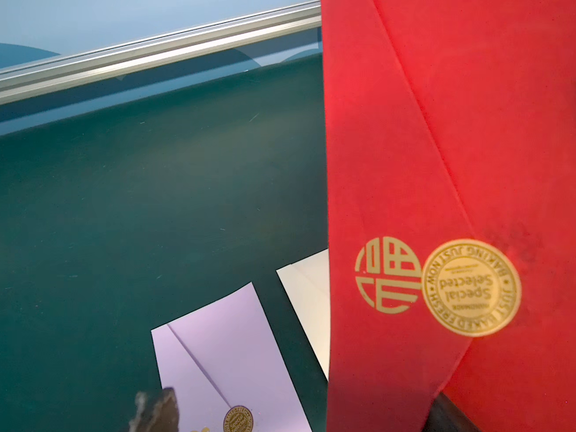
**Question:** If a cloth is pulled across the picture starting from the right edge, which gets covered first: the lilac envelope or the round gold seal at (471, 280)?
**Answer:** the round gold seal

**Question:** Tap the lilac envelope on its right side, camera view. Does the lilac envelope end up farther or closer, relative to the gold printed sign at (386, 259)?
**Answer:** farther

**Question:** Which of the lilac envelope or the round gold seal would a ball rolled straight from the camera at constant speed take longer to hit, if aimed at each in turn?
**Answer:** the lilac envelope

**Question:** If this photo were flipped upside down, would the gold printed sign appear above the lilac envelope?
**Answer:** no

**Question:** Would cropping away the right half of this picture keep the gold printed sign in view?
**Answer:** no

**Question:** Suppose a leash fixed at the camera lets a toy go as far as the lilac envelope at most. Could the toy get to the gold printed sign?
**Answer:** yes

